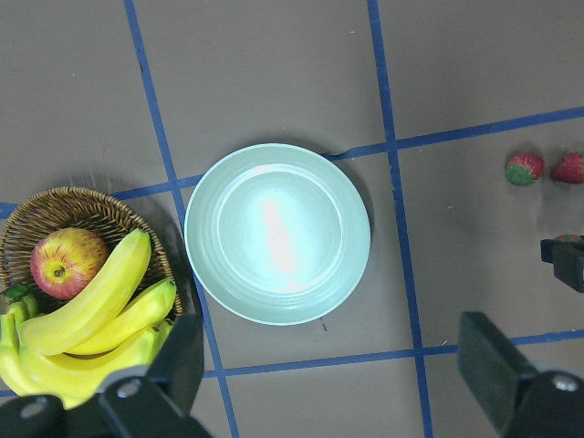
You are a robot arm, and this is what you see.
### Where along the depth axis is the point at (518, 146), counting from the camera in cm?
42.3cm

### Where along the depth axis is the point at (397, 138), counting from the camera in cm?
43.3cm

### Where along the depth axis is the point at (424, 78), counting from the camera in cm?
41.6cm

